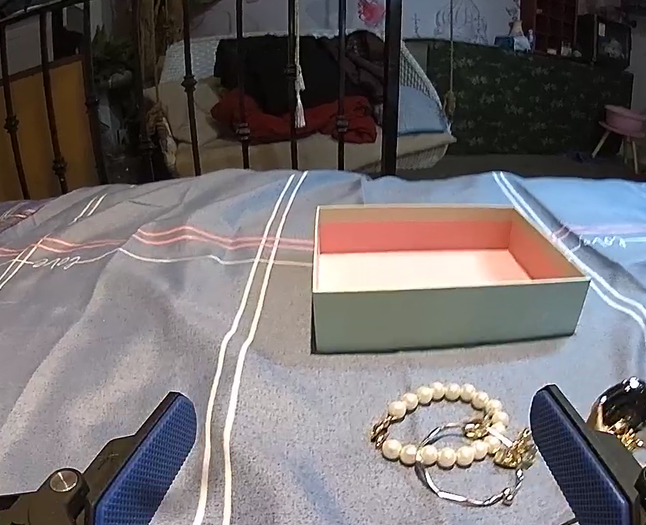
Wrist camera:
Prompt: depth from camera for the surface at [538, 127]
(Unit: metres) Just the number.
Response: 2.442

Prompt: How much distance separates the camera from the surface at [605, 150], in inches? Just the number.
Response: 99.6

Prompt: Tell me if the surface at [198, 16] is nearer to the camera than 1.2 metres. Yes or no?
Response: no

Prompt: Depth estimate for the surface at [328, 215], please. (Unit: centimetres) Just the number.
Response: 38.7

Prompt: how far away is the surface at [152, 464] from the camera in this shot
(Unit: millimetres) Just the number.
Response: 82

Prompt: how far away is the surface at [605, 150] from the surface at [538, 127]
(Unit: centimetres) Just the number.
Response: 67.1

